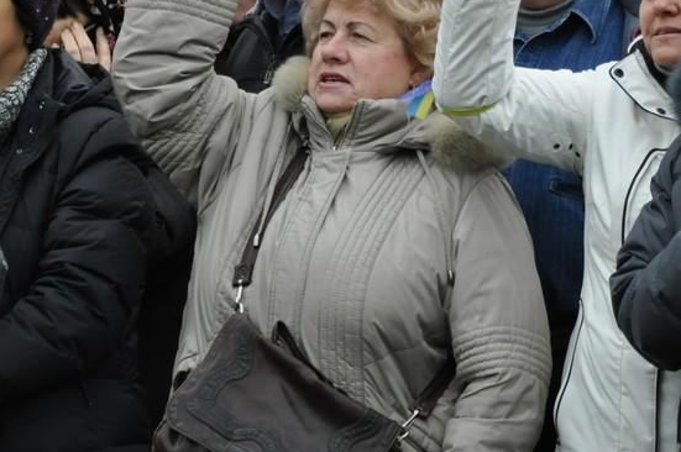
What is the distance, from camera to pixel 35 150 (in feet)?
32.8

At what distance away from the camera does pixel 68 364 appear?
31.8 ft

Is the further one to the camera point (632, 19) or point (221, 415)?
point (632, 19)

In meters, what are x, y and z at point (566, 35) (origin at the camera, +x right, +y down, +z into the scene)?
(0.58, -0.49, 10.53)

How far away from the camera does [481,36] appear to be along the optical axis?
9052 mm

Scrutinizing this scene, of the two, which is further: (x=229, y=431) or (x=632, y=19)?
(x=632, y=19)

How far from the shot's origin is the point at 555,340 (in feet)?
32.8

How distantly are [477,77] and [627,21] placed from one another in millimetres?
1519

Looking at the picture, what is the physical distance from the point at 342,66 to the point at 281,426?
1.31 m

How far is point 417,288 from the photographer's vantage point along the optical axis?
30.6 ft

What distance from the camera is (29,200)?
9.93 m

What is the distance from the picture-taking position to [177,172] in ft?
33.2

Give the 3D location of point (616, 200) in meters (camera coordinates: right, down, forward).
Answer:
(0.62, -0.06, 9.25)

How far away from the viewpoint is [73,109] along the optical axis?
1025 centimetres

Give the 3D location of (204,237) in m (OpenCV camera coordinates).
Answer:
(-0.33, 0.03, 9.90)

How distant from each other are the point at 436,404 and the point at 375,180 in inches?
23.2

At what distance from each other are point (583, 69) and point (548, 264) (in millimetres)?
557

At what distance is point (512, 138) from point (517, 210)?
1.03 ft

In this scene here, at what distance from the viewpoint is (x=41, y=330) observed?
9638 millimetres

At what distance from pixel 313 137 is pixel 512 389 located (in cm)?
101
